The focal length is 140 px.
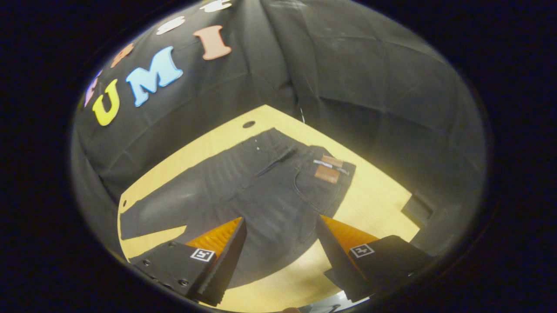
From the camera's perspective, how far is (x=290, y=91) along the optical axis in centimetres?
77.6

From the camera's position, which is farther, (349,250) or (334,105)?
(334,105)

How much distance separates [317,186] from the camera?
24.4 cm

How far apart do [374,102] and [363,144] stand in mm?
249

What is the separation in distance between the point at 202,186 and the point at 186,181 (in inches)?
2.62

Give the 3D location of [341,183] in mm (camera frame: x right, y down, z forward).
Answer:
(117, 50, 241)

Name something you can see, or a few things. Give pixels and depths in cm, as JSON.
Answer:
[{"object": "light wooden table", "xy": [378, 195], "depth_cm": 21.1}]

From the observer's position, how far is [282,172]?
284 mm

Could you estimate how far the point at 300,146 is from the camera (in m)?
0.33

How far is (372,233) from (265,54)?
96.3 centimetres

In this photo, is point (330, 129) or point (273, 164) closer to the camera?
point (273, 164)

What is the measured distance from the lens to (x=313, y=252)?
0.17 meters

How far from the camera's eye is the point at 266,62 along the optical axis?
2.059 ft

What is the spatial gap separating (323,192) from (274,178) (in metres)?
0.10

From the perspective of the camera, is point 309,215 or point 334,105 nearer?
point 309,215

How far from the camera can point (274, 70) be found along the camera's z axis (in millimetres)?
675

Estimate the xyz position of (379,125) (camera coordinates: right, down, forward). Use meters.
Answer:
(0.432, -0.169, 0.477)

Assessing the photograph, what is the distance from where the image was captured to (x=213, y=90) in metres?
0.60
